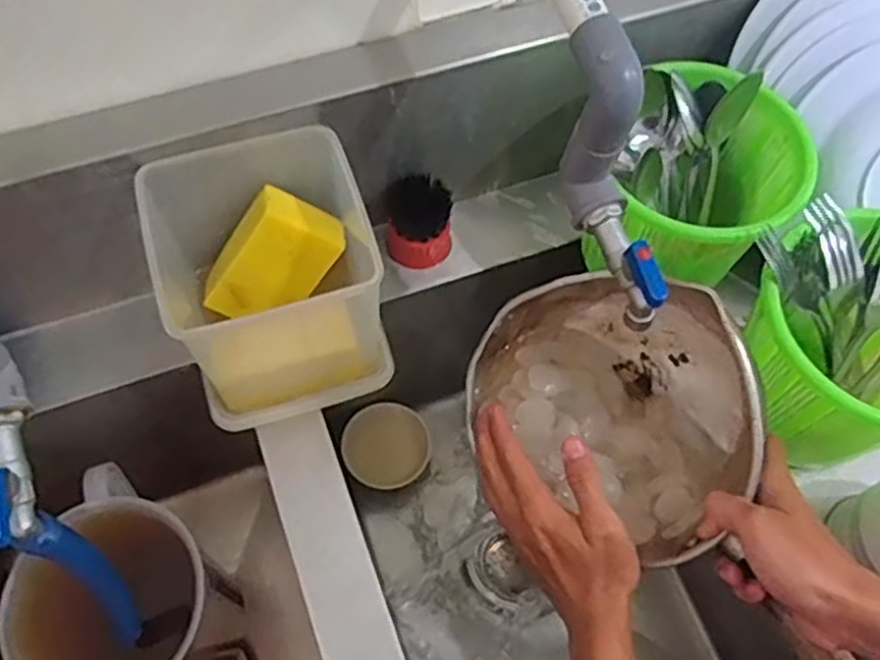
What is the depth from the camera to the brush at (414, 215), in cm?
62.1
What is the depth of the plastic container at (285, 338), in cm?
53.8
